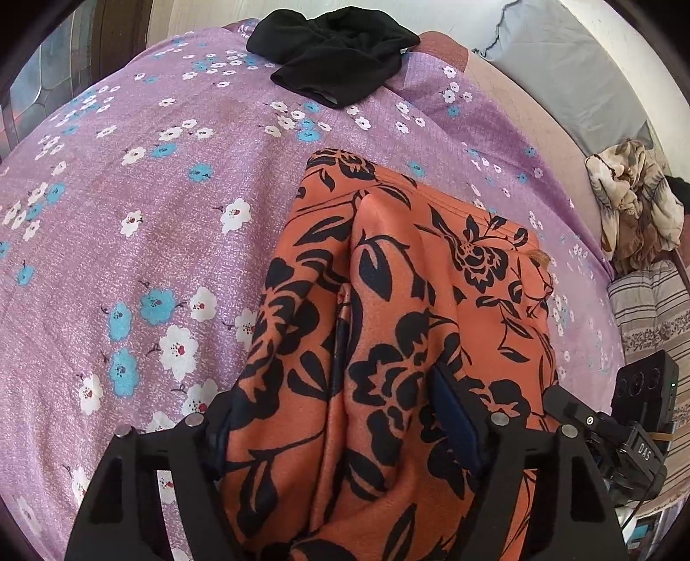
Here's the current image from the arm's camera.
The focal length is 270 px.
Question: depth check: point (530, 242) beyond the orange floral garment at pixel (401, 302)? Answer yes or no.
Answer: Yes.

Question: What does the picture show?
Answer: A gripper is at an orange garment with black flowers, over a purple floral sheet with other cloths lying around.

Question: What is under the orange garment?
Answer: A purple sheet with white and blue flowers is under it.

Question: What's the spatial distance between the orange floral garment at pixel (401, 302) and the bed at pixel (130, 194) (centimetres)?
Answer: ~19.7 cm.

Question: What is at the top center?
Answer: It is a crumpled black cloth.

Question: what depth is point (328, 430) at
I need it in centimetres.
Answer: ~8.7 cm.

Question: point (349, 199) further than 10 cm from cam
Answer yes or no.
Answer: Yes.

